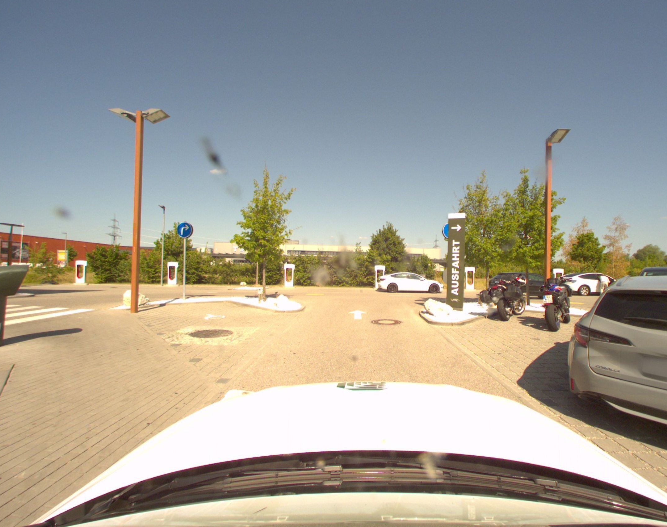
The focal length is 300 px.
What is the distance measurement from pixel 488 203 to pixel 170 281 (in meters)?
22.7

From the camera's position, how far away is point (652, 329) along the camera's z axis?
2.35 metres

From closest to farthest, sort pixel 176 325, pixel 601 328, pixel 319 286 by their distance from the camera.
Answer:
pixel 601 328 → pixel 176 325 → pixel 319 286

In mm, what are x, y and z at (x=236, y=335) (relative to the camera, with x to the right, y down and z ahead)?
(-2094, 1560, 6710)

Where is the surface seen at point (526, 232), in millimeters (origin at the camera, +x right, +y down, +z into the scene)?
(7496, -1203, 11035)

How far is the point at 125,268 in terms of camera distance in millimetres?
26678

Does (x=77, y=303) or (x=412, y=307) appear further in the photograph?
(x=77, y=303)

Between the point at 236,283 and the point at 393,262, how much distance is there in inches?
561

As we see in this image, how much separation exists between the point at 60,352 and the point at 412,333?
626cm

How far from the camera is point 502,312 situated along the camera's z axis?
762 cm

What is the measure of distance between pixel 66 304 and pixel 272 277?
15229mm

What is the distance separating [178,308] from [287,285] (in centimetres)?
1301

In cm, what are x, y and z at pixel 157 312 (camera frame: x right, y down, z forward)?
(-531, 147, 953)

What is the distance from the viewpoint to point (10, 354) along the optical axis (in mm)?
5008

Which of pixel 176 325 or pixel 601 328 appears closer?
pixel 601 328

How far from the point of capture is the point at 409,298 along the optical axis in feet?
47.1

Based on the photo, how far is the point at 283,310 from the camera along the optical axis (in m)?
9.56

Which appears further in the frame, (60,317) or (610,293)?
(60,317)

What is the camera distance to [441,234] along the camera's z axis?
1059 cm

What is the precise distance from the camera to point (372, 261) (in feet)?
82.3

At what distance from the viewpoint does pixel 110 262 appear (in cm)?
2665

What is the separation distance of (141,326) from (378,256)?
1948 cm

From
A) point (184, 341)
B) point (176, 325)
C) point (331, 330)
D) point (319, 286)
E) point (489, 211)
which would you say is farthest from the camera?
point (319, 286)
